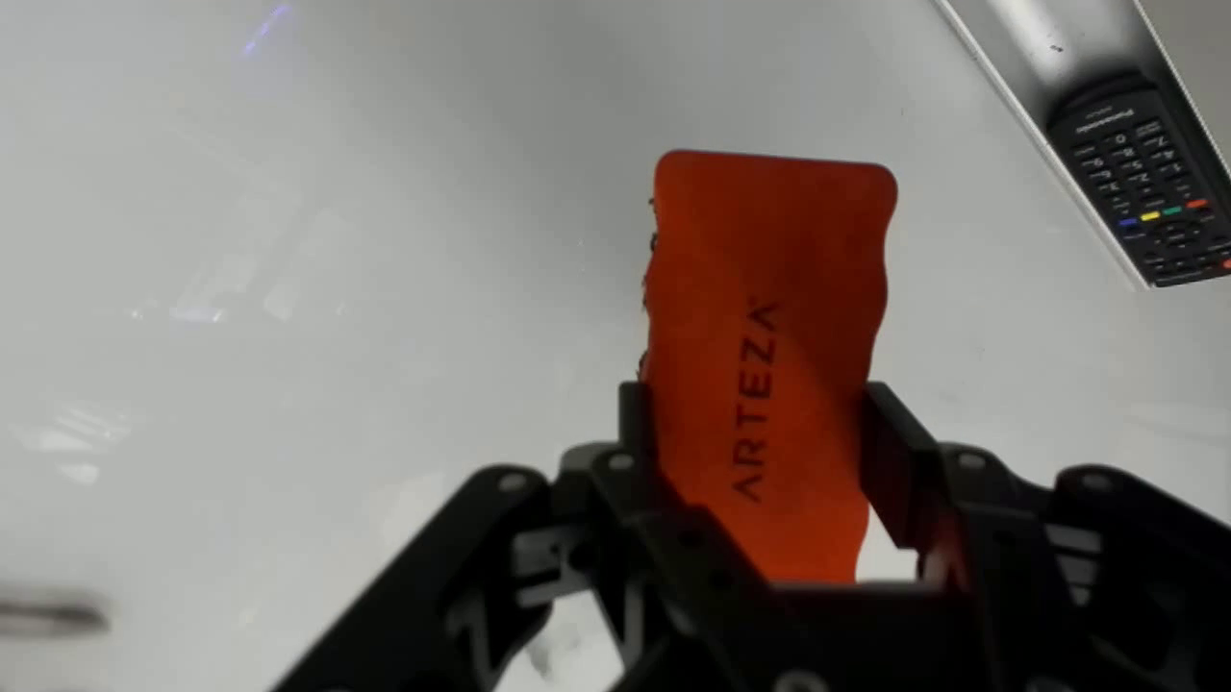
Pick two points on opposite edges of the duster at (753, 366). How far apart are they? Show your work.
Actual size ~ 5.0 cm
Endpoints: (646, 358), (867, 375)
Size in the image = sqrt((867 - 646)**2 + (375 - 358)**2) = 222 px
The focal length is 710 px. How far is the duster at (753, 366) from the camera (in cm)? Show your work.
Depth = focal length * actual size / size in the image = 710 * 5.0 / 222 = 16.0 cm
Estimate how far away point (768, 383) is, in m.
0.159
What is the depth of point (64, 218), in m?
0.294
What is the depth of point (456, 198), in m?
0.328
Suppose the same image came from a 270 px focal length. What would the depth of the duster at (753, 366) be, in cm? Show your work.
Depth = focal length * actual size / size in the image = 270 * 5.0 / 222 = 6.1 cm
